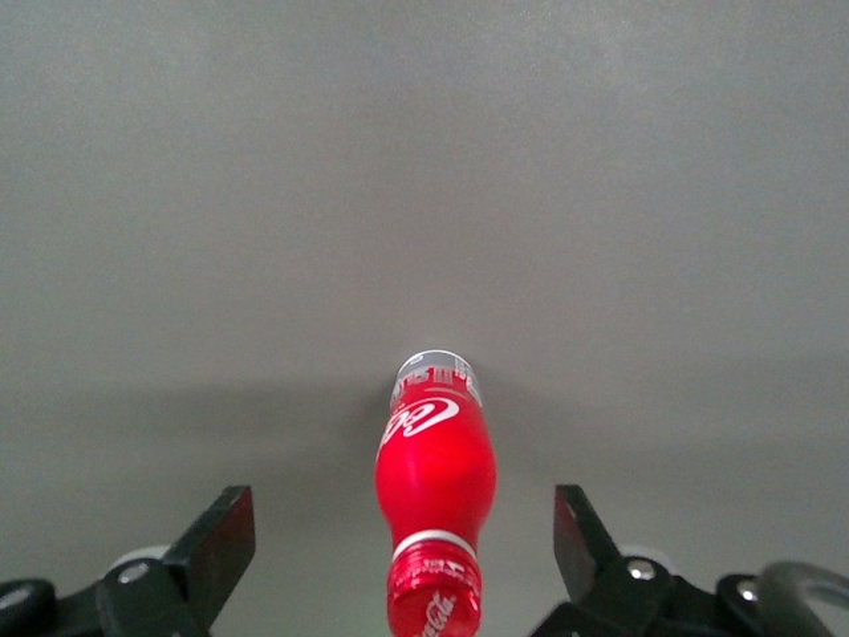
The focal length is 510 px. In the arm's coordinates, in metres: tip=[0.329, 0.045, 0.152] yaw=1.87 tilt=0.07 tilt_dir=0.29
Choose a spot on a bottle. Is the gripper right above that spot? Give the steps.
Bottle: pixel (434, 524)
Going straight down, the gripper lands at: (408, 412)
Error right in the image: about 0.011 m
Error up in the image: about -0.016 m
Image right, in the arm's axes = (cos(yaw), sin(yaw)) = (cos(1.87), sin(1.87)) = (-0.295, 0.956)
Image up, in the arm's axes = (-sin(yaw), cos(yaw)) = (-0.956, -0.295)
Move = error right * image right + error up * image up = 0.011 * (-0.295, 0.956) + (-0.016) * (-0.956, -0.295) = (0.012, 0.015) m
Target = tip + move = (0.329, 0.045) + (0.012, 0.015) = (0.341, 0.060) m
Distance to move = sqrt(0.012^2 + 0.015^2) = 0.019 m
Lined up (within 0.02 m)? 0.019 < 0.02, so yes
